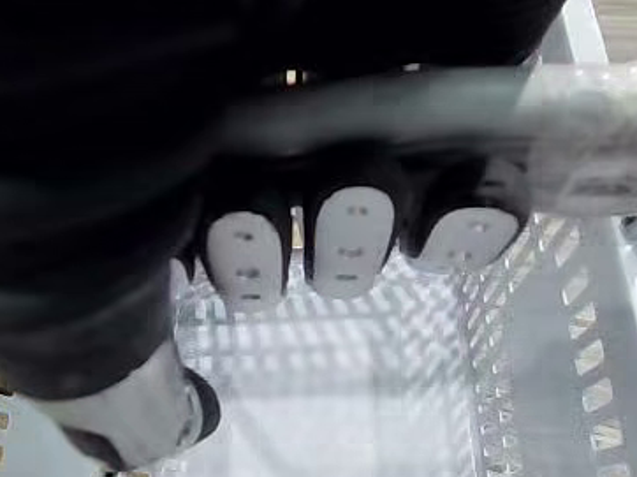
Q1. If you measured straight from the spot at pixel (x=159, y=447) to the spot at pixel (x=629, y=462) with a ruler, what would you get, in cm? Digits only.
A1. 14.0

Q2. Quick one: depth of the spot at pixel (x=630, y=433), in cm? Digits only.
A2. 15.8

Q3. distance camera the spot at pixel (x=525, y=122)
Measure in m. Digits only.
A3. 0.081

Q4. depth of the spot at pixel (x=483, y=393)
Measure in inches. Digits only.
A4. 12.5

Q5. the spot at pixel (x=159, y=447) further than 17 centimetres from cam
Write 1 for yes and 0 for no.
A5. 0

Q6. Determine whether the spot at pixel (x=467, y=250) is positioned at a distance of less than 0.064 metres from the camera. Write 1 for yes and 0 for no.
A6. 0

